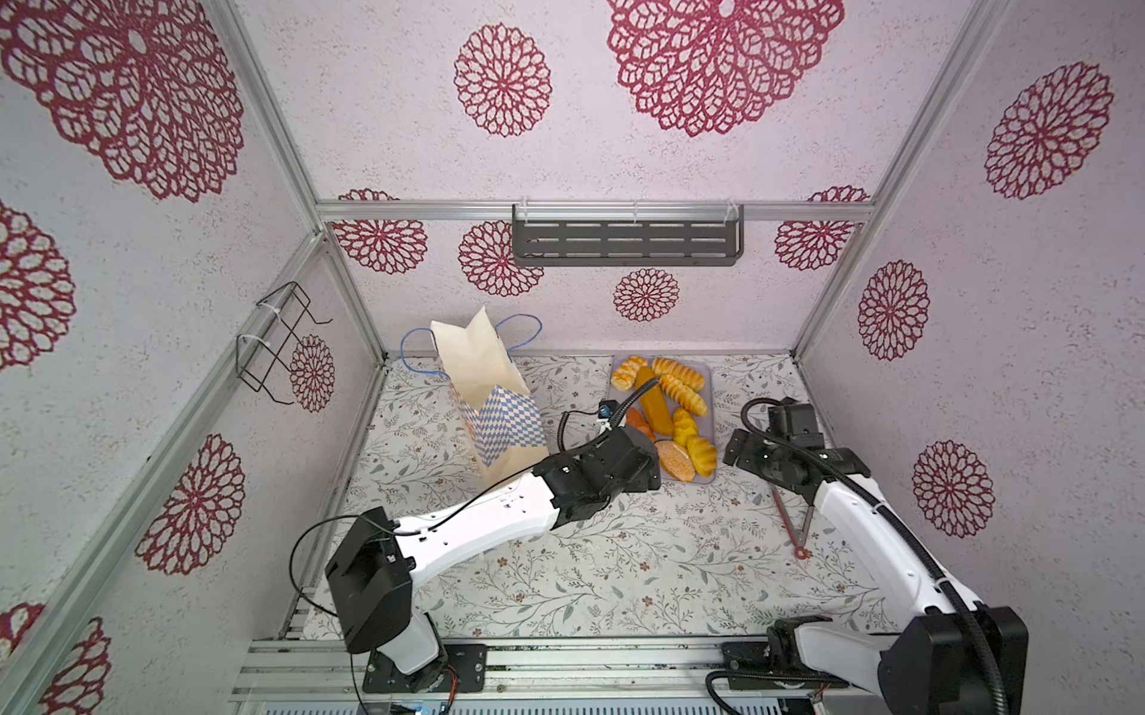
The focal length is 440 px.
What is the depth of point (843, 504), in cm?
52.9
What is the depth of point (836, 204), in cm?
95.9
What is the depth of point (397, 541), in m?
0.440
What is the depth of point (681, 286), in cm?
113.0
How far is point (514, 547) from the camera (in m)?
0.892
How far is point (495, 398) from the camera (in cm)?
81.8
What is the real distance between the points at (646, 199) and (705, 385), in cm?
47.7
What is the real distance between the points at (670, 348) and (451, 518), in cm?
95.4
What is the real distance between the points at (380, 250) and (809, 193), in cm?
96.0
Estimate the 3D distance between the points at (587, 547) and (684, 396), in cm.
42.9
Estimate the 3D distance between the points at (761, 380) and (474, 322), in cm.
76.4
